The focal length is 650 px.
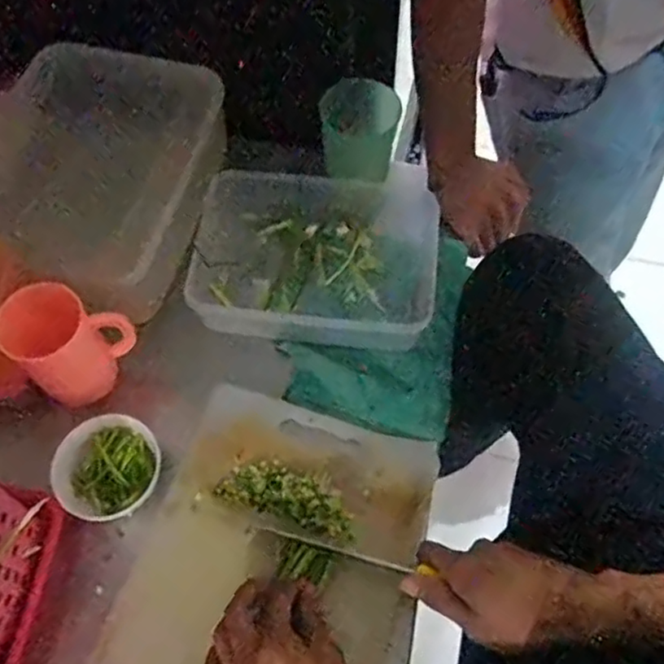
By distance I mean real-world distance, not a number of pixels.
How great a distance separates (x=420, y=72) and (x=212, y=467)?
1.472 ft

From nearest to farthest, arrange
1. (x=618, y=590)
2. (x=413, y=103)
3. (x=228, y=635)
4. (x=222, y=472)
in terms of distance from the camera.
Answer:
(x=618, y=590) < (x=228, y=635) < (x=222, y=472) < (x=413, y=103)

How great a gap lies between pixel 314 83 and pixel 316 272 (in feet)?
0.63

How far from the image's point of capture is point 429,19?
0.64 m

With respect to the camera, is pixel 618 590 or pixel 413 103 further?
pixel 413 103

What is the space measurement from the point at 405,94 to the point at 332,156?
98 mm

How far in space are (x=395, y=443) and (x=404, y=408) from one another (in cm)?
3.6

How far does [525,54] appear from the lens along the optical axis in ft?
2.28

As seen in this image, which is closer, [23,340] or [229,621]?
[229,621]

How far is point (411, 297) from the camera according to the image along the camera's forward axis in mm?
678

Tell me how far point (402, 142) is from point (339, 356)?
0.779ft

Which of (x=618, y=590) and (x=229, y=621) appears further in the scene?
(x=229, y=621)

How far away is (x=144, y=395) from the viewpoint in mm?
645

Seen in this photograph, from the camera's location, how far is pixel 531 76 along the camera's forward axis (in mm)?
732

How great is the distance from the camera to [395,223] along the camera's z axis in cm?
69.8

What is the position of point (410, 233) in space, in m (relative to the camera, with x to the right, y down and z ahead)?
(0.084, -0.105, 0.695)

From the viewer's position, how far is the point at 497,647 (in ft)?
1.55

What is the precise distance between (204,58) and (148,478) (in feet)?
1.43

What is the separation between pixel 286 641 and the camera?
0.47 m

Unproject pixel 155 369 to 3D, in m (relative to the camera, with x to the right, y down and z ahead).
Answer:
(-0.179, 0.037, 0.656)

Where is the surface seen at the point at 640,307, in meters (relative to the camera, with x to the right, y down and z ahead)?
(0.744, -0.060, 1.567)

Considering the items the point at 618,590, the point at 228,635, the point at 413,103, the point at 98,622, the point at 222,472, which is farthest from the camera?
the point at 413,103

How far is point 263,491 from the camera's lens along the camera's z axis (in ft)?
1.90
